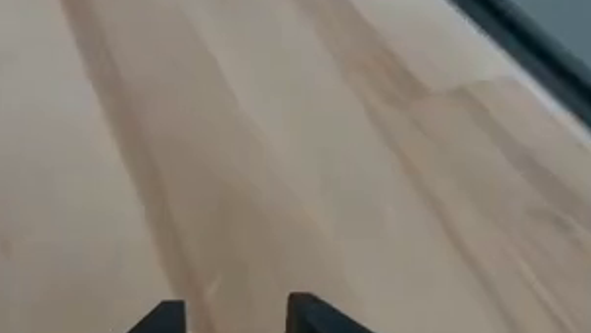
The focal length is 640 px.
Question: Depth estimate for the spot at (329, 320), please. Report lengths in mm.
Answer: 98 mm

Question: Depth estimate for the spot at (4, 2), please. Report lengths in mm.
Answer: 247 mm

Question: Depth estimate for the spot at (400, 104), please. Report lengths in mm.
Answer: 222 mm

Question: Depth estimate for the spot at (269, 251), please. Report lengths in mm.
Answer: 175 mm

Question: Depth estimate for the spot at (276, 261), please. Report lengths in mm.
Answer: 174 mm

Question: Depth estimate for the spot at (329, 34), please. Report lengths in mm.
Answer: 246 mm

